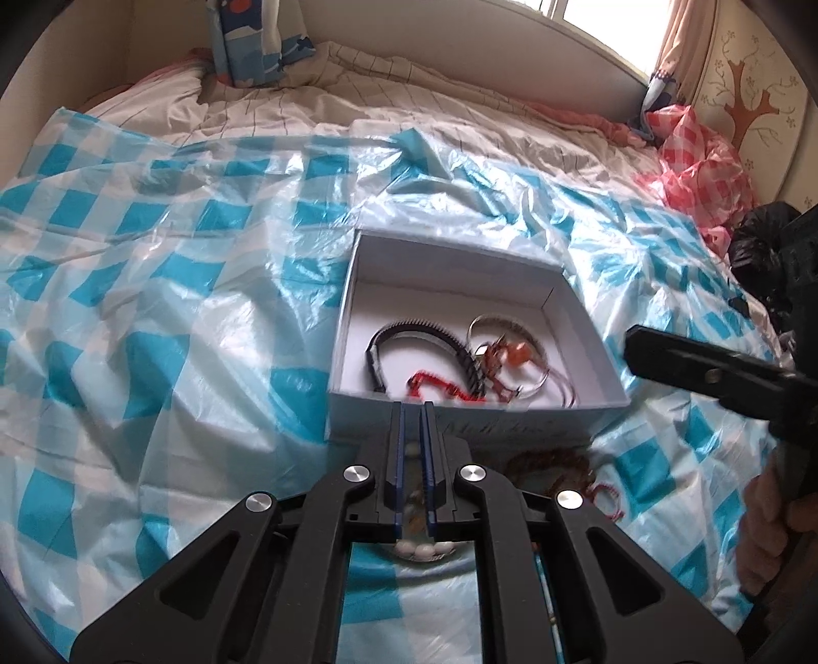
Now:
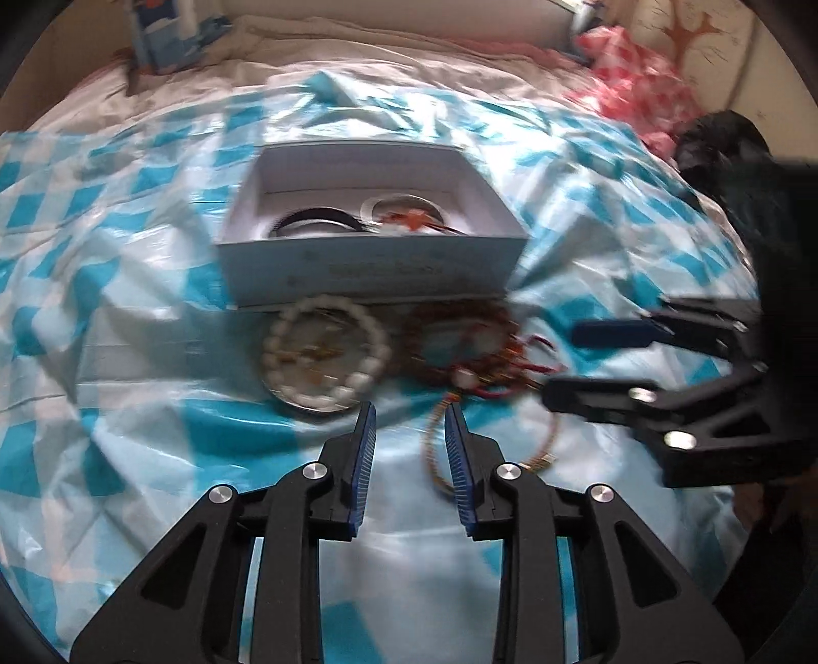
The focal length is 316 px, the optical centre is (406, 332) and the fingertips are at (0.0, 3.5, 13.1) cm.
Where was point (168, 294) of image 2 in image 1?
[254, 411]
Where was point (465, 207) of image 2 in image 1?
[559, 332]
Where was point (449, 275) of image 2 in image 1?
[549, 432]
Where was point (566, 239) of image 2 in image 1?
[644, 380]
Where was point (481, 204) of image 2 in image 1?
[576, 336]
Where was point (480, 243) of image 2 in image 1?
[590, 413]
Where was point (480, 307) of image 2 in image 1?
[566, 457]
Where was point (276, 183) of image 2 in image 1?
[371, 275]
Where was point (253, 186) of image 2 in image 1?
[351, 284]
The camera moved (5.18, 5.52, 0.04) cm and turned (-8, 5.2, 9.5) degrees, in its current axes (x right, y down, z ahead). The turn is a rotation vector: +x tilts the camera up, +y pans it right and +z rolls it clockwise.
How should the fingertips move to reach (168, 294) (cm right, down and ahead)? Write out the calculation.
Match in image 1: (254, 411)
Lens distortion: too large to triangulate
Estimated depth ~ 14.0 cm
Right of the camera ~ -13.5 cm
Down from the camera ~ -2.1 cm
Offset = (right, down, depth) - fingertips = (-13.5, -2.1, 14.0) - (0.0, 3.5, 13.1) = (-13.5, -5.6, 0.9) cm
Between the fingers? no
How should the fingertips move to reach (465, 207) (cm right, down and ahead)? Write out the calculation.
Match in image 1: (559, 332)
Lens distortion: too large to triangulate
Estimated depth ~ 25.2 cm
Right of the camera ~ 5.0 cm
Down from the camera ~ -10.7 cm
Offset = (right, down, depth) - fingertips = (5.0, -10.7, 25.2) - (0.0, 3.5, 13.1) = (5.0, -14.2, 12.1) cm
Between the fingers? no
